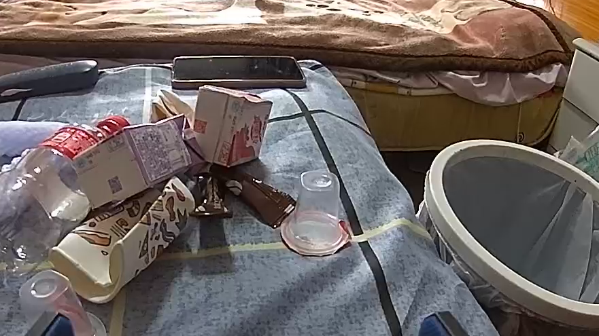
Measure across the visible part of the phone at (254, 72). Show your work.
Actual span ≈ 15.9 cm
Opposite edges: (172, 72), (302, 72)
Span in pixels = 302 − 172 = 130 px
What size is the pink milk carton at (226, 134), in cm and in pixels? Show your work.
Actual span ≈ 5.4 cm
Opposite edges: (219, 166), (237, 90)
Span in pixels = √((237 − 219)² + (166 − 90)²) = 78 px
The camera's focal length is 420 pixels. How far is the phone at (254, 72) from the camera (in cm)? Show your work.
Distance from the camera = focal length × actual span / span in pixels = 420 × 15.9 / 130 = 51.4 cm
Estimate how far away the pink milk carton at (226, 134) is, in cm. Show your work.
Distance from the camera = focal length × actual span / span in pixels = 420 × 5.4 / 78 = 29.1 cm
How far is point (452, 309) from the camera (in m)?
0.221
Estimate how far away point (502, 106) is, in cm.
85.7
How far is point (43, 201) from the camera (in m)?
0.238
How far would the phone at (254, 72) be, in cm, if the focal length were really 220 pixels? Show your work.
Distance from the camera = focal length × actual span / span in pixels = 220 × 15.9 / 130 = 26.9 cm
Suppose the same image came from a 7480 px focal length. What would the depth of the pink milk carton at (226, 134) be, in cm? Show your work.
Distance from the camera = focal length × actual span / span in pixels = 7480 × 5.4 / 78 = 517.8 cm
